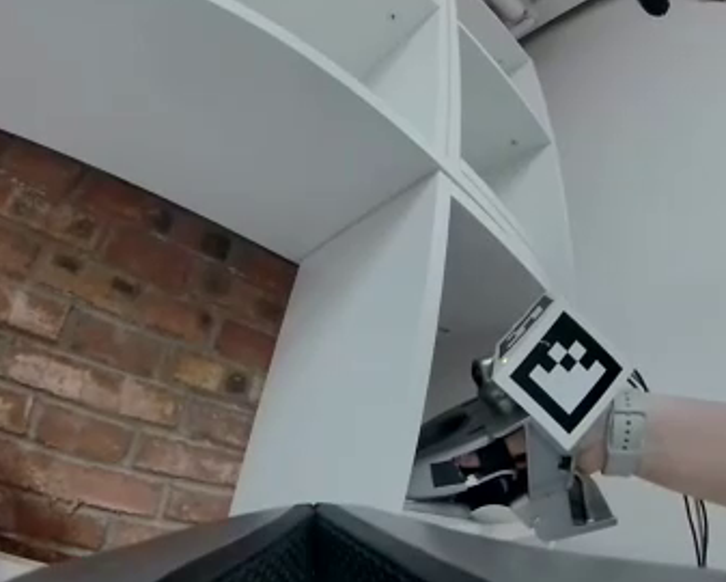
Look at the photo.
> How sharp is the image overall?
Somewhat soft and slightly blurry
> Estimate how far from the lens the brick wall at (65, 320) is.
28.6 cm
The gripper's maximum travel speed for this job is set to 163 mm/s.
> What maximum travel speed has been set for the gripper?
163 mm/s
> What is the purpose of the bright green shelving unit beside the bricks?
The shelving unit beside the bricks is white, not bright green.
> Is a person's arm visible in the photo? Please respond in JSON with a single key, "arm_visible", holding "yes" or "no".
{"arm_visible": "yes"}
